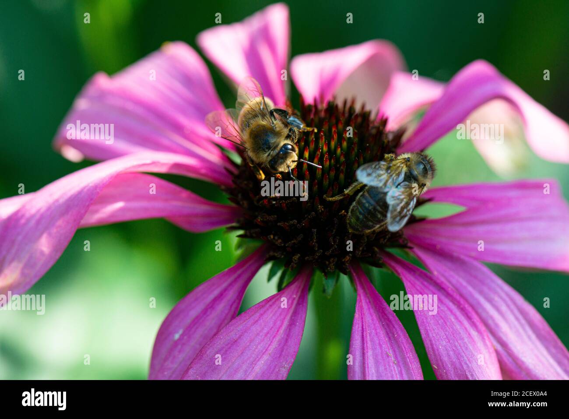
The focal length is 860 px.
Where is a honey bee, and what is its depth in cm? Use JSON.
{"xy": [260, 130], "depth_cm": 10.4}
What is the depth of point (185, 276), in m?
0.127
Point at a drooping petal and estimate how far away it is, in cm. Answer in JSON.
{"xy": [146, 110], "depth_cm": 12.2}
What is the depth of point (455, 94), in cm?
12.1
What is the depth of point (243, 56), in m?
0.130
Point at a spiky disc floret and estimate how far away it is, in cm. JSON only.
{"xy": [318, 214], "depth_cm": 10.5}
